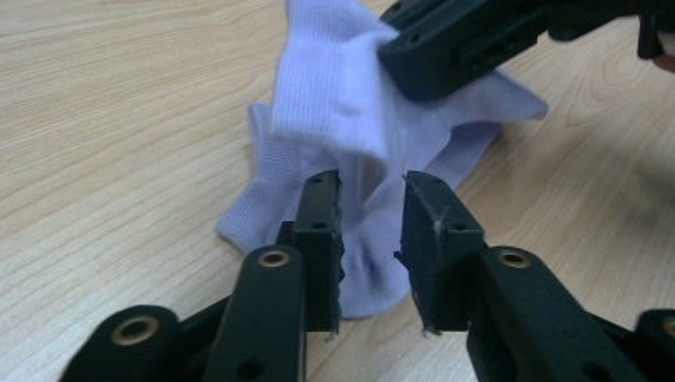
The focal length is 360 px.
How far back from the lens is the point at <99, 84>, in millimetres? 168 mm
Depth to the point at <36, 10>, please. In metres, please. 0.188 m
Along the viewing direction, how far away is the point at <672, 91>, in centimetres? 26.3 cm
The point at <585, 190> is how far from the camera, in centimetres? 18.7 cm
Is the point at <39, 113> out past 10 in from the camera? no
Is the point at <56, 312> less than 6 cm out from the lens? no
